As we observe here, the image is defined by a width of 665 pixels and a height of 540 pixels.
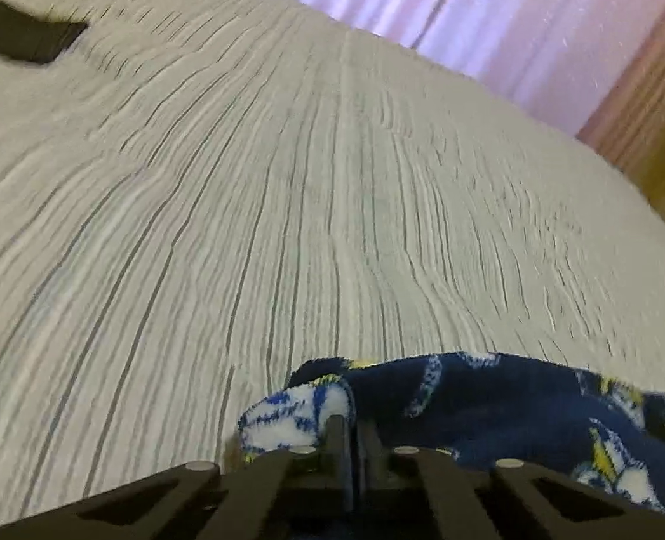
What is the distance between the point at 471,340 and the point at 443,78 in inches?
35.87

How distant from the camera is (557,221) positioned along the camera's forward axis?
0.593 meters

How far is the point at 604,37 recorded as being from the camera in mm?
1560

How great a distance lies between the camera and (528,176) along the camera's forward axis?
696mm

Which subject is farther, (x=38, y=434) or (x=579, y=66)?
(x=579, y=66)

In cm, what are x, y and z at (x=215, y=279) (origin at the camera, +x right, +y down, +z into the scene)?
(-5.6, 0.4, 22.4)

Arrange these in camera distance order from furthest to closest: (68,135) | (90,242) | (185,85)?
1. (185,85)
2. (68,135)
3. (90,242)

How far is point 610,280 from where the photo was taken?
1.744 ft

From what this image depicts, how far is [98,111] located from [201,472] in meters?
0.303

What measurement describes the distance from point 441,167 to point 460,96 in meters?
0.519

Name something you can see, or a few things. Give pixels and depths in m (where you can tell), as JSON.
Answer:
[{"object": "navy fleece garment", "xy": [514, 411]}, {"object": "bed", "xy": [228, 195], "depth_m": 0.290}]

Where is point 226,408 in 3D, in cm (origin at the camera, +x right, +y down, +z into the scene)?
(-4.0, 5.1, 17.0)

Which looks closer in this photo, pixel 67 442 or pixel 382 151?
pixel 67 442

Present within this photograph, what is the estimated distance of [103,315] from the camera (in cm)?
17.6

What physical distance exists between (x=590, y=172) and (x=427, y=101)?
0.540 meters

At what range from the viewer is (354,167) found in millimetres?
411

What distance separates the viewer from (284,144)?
38.5 centimetres

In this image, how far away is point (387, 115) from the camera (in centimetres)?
58.3
